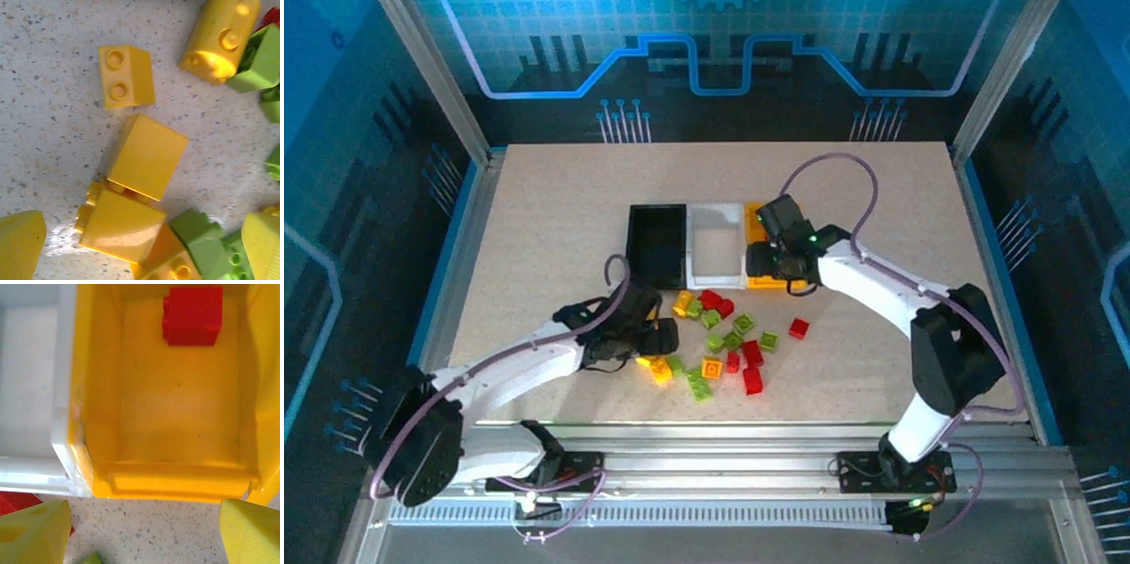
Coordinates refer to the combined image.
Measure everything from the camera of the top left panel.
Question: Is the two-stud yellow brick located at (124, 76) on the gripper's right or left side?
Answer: left

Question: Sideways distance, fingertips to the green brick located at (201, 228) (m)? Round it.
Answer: 0.04 m to the right

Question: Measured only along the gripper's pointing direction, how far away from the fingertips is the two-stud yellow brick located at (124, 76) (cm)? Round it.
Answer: ~5 cm

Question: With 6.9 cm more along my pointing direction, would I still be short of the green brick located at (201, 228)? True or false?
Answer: false

